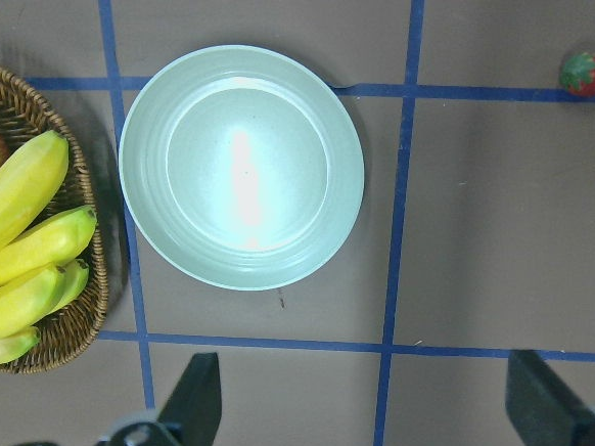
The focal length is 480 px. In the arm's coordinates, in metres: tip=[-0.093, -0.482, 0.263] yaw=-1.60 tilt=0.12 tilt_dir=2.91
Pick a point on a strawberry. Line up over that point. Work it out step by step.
Strawberry: at (584, 72)
Going straight down, the gripper lands at: (356, 196)
Offset right in the image ≈ 0.163 m
Offset up in the image ≈ 0.092 m
Image right, in the arm's axes = (cos(yaw), sin(yaw)) = (cos(-1.60), sin(-1.60)) = (-0.029, -1.000)
Image up, in the arm's axes = (-sin(yaw), cos(yaw)) = (1.000, -0.029)
Move = offset right × image right + offset up × image up = 0.163 × (-0.029, -1.000) + 0.092 × (1.000, -0.029) = (0.087, -0.166) m
Goal = tip + move = (-0.093, -0.482) + (0.087, -0.166) = (-0.006, -0.648) m
Length of the move = √(0.087² + (-0.166)²) = 0.187 m
Lined up before moving (within 0.02 m)? 0.187 ≥ 0.02, so no
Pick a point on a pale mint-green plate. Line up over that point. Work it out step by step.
Pale mint-green plate: at (241, 158)
Going straight down, the gripper lands at: (356, 196)
Offset right in the image ≈ -0.094 m
Offset up in the image ≈ 0.029 m
Image right, in the arm's axes = (cos(yaw), sin(yaw)) = (cos(-1.60), sin(-1.60)) = (-0.029, -1.000)
Image up, in the arm's axes = (-sin(yaw), cos(yaw)) = (1.000, -0.029)
Move = offset right × image right + offset up × image up = -0.094 × (-0.029, -1.000) + 0.029 × (1.000, -0.029) = (0.032, 0.093) m
Goal = tip + move = (-0.093, -0.482) + (0.032, 0.093) = (-0.061, -0.389) m
Length of the move = √(0.032² + 0.093²) = 0.098 m
Lined up before moving (within 0.02 m)? 0.098 ≥ 0.02, so no
